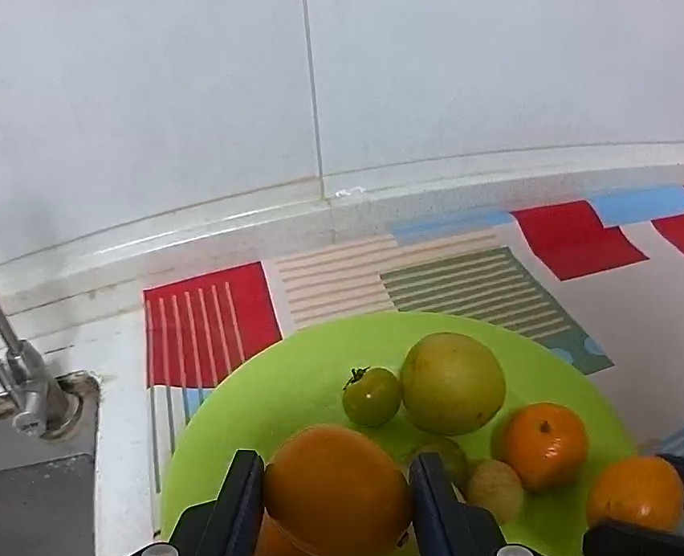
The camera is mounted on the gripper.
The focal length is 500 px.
Which of the small green tomato seen at (x=370, y=394) or the orange seen at (x=337, y=492) is the shorter distance from the camera?

That's the orange.

Not the pixel distance, the real one: how far is the point at (x=13, y=363) from the lime green plate seen at (x=278, y=388)? (in metres)

Looks like 0.166 m.

Where along the depth axis is the lime green plate seen at (x=278, y=388), counting from the camera? (in metres)

It's 0.252 m away.

Between the point at (x=7, y=226) and the point at (x=510, y=451), which is nearer the lens?

The point at (x=510, y=451) is in front.

Along the viewing direction, how far away is the point at (x=545, y=416)? (in metres)

Depth: 0.193 m.

What is the distance between the camera and the large yellow-green fruit seen at (x=453, y=382)? (in metres)

That's 0.211 m.

Depth estimate for the point at (x=13, y=363), please. (in metres)

Roughly 0.247 m.

